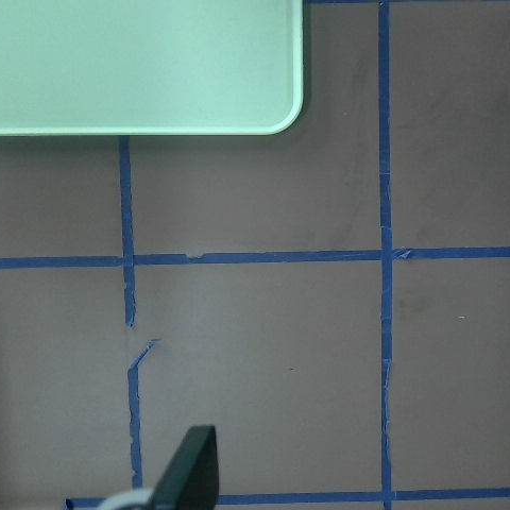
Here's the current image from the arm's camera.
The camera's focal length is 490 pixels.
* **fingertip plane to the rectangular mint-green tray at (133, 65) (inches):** 12.1
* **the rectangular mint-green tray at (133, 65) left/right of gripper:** left
